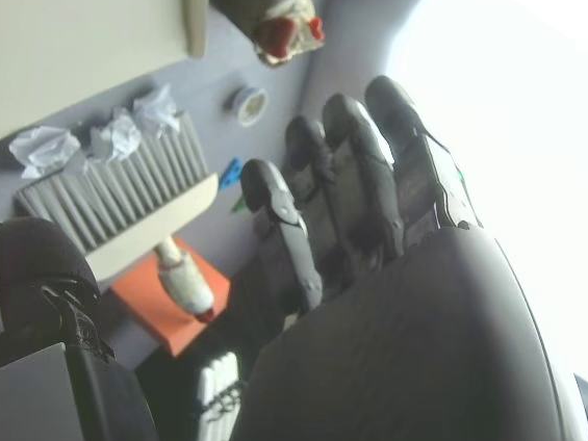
depth to pixel 144,126 (inches): 10.3
less depth (pixel 501,186 vs pixel 192,155): pixel 192,155
farther of pixel 490,113 and pixel 581,128: pixel 490,113
